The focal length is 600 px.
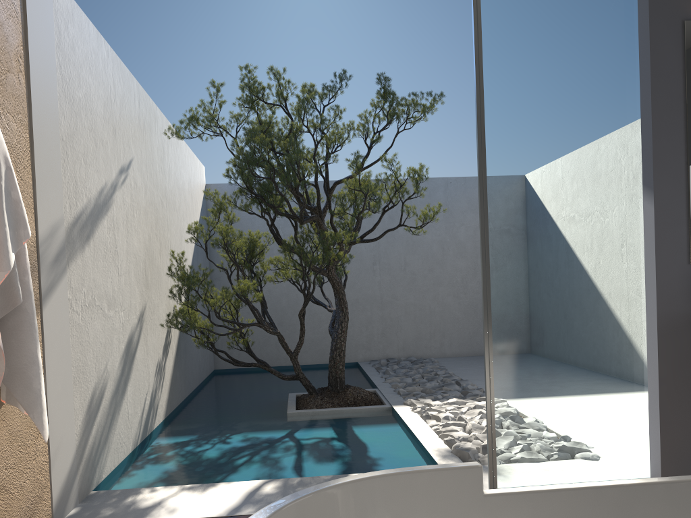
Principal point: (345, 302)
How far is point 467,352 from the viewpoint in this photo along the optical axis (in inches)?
362

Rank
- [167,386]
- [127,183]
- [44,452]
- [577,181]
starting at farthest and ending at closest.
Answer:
1. [167,386]
2. [127,183]
3. [577,181]
4. [44,452]

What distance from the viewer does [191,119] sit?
530 centimetres

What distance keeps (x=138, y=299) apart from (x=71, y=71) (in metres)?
1.86

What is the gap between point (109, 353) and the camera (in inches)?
160

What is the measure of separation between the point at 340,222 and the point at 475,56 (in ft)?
11.4

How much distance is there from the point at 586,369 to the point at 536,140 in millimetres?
1264

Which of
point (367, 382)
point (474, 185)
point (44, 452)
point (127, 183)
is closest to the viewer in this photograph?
point (44, 452)

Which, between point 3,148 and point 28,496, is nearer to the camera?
point 3,148

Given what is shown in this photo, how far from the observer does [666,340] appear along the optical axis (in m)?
3.16

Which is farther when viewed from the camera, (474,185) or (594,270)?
(474,185)

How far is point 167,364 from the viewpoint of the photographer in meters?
5.79

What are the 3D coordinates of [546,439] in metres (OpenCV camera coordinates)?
(1.09, 0.74, 3.24)

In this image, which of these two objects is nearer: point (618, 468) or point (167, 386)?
point (618, 468)

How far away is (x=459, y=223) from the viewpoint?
9.12m

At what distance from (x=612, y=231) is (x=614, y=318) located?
1.55ft

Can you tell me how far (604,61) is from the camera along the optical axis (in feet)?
10.5

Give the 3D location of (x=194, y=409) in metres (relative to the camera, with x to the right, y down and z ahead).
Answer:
(-1.56, 1.11, 6.19)

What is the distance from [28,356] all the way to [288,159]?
109 inches

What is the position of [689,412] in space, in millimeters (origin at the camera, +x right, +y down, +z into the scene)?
(1835, 587, 3179)

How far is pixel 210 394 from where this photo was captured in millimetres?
7073

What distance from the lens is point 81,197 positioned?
366 cm

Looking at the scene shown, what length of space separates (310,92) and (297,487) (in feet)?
12.2
